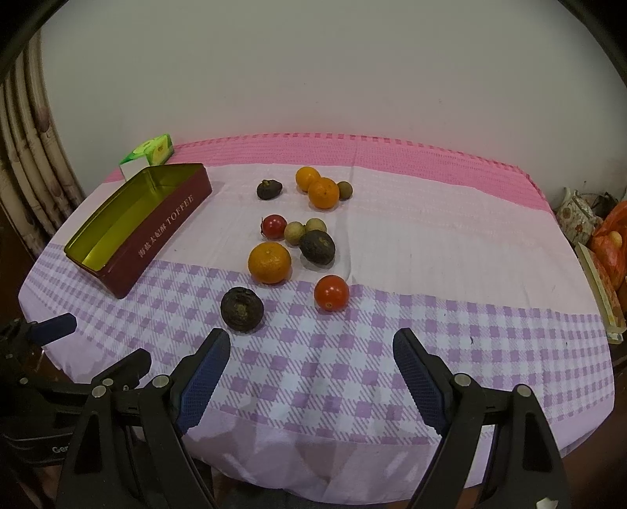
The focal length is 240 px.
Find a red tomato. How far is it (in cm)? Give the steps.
Location: (332, 294)
Edge pixels: (314, 293), (349, 293)
Size in pixels = 349 - 314 = 35 px
Actual size ≈ 3.0 cm
Distance = focal length × actual size / size in pixels = 240 × 3.0 / 35 = 20.6 cm
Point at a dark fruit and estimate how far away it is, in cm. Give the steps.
Location: (240, 306)
Edge pixels: (225, 293), (257, 325)
Size in pixels = √((257 - 225)² + (325 - 293)²) = 45 px
Actual size ≈ 3.9 cm
Distance = focal length × actual size / size in pixels = 240 × 3.9 / 45 = 20.8 cm
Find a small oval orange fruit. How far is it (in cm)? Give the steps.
Location: (269, 259)
Edge pixels: (247, 263), (290, 263)
Size in pixels = 290 - 247 = 43 px
Actual size ≈ 4.1 cm
Distance = focal length × actual size / size in pixels = 240 × 4.1 / 43 = 22.9 cm
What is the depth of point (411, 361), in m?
0.088
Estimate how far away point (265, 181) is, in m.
0.324
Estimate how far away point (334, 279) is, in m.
0.207
